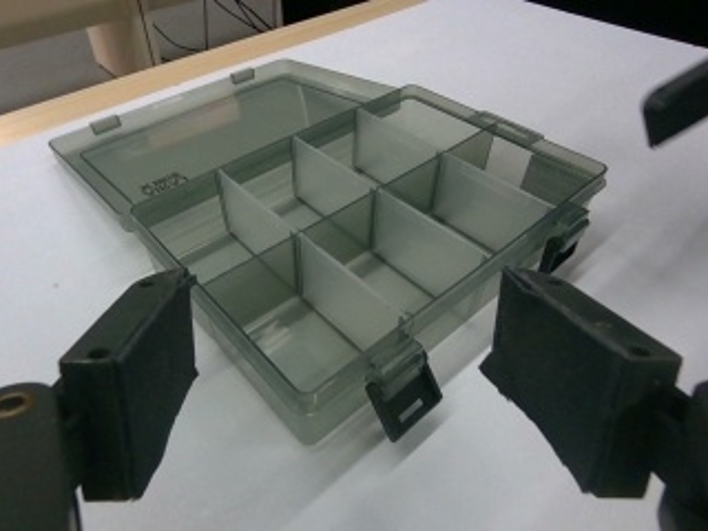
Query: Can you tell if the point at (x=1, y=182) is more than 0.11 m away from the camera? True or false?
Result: True
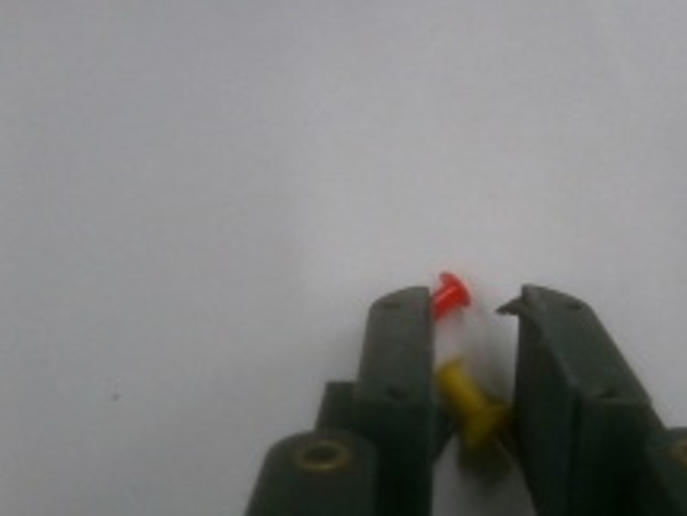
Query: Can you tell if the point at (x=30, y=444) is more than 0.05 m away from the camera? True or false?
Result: True
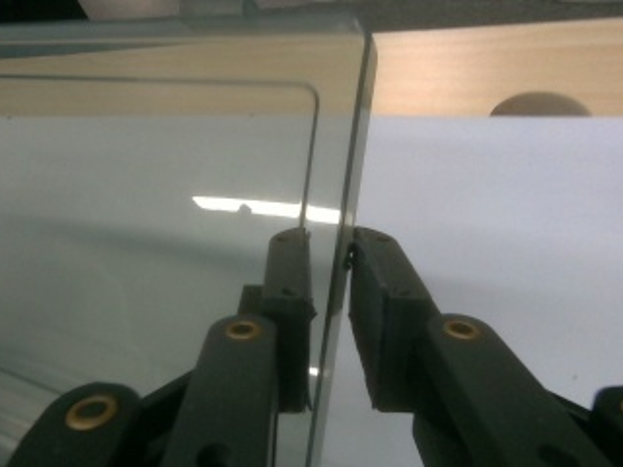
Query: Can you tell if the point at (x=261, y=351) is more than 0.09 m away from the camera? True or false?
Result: False
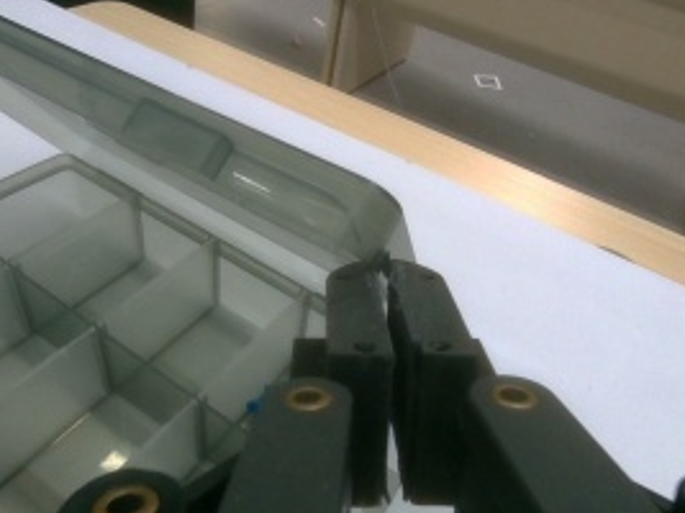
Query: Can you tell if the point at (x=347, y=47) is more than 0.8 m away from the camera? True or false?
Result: True
